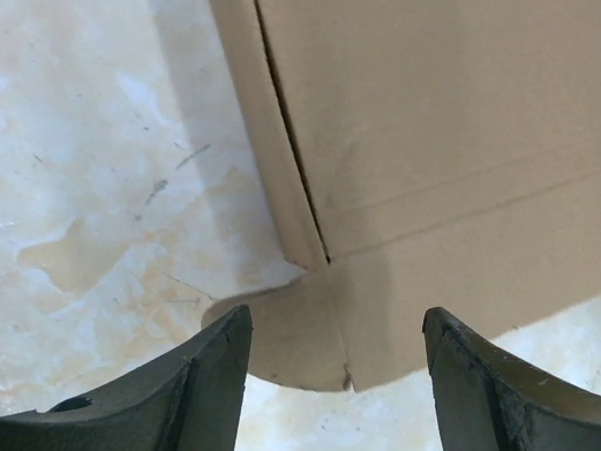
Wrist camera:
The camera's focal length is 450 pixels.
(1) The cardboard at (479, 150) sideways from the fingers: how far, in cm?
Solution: 5.6 centimetres to the right
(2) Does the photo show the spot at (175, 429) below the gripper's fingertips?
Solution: yes
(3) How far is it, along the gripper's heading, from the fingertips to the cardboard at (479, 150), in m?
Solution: 0.075 metres
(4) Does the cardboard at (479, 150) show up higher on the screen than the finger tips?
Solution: yes
